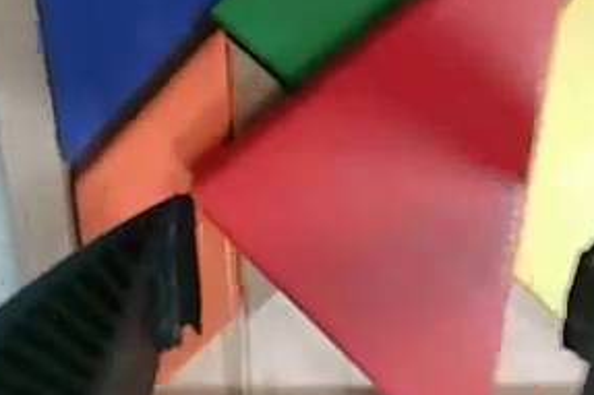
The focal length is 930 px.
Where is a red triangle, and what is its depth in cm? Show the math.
Position in the image: (371, 195)
Endpoints: (255, 128), (523, 177)
Size in pixels = √((523 - 255)² + (177 - 128)²) = 272 px
Physical size ≈ 4.1 cm
Distance from the camera = focal length × physical size / size in pixels = 930 × 4.1 / 272 = 14.0 cm
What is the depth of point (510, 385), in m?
0.168
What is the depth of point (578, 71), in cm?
14.0
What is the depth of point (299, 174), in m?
0.140
